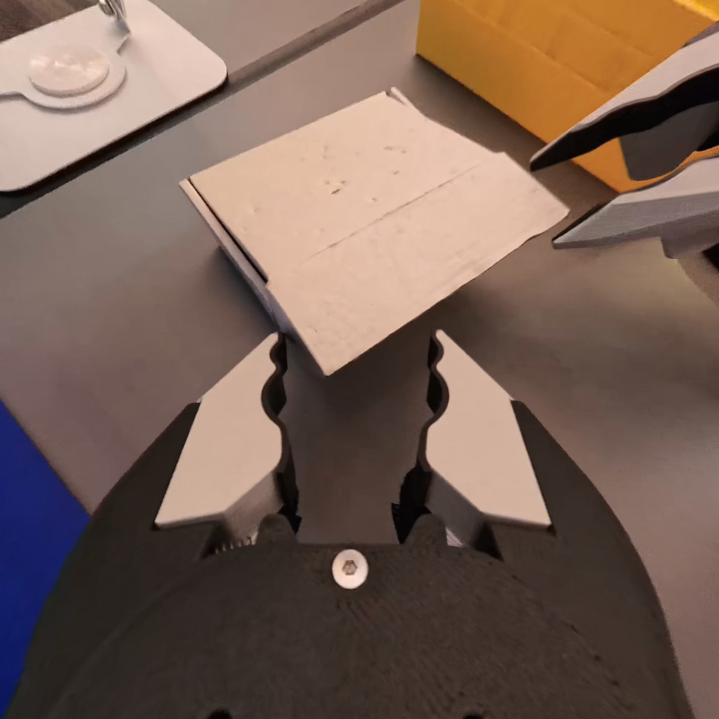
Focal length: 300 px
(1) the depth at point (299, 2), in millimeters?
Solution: 325 mm
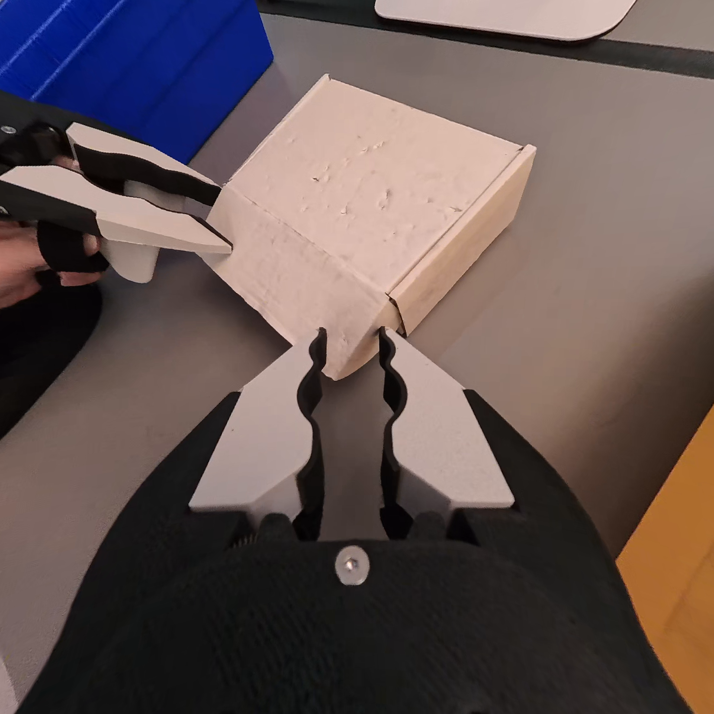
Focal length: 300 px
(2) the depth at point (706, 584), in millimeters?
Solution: 87 mm
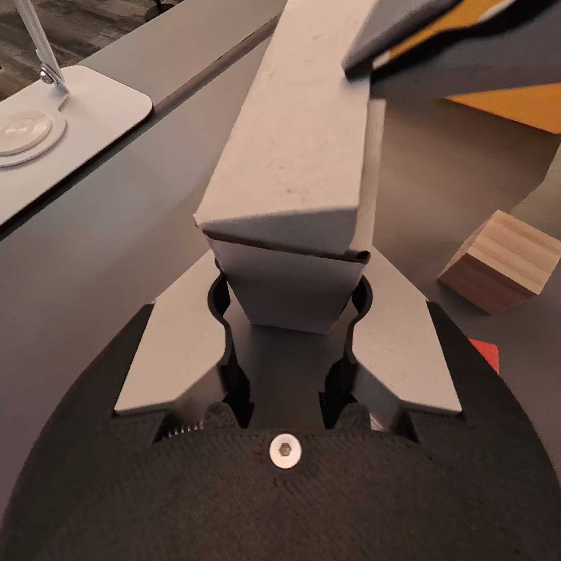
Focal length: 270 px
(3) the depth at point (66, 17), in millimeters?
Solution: 1998 mm
